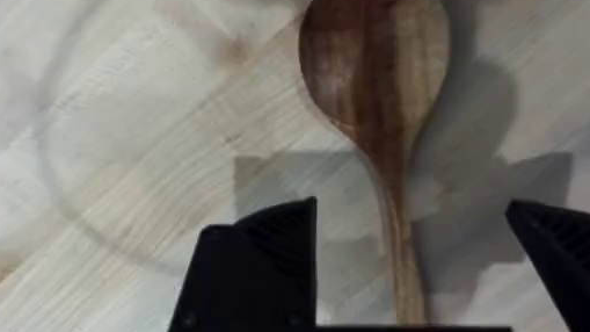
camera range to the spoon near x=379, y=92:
0.202 metres
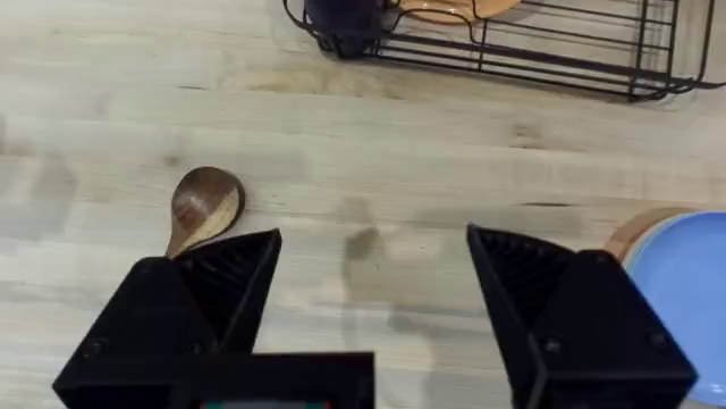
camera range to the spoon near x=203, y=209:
0.440 metres
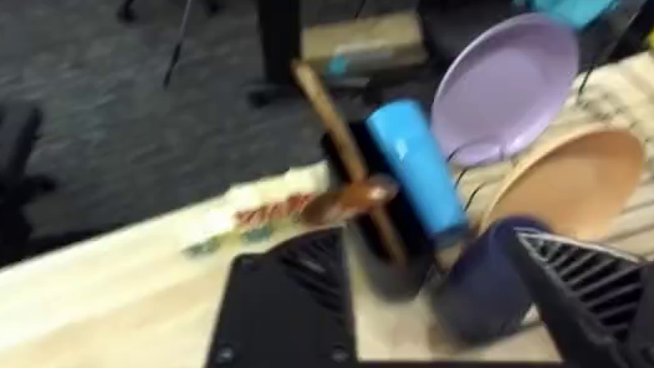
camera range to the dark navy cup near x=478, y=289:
0.349 metres
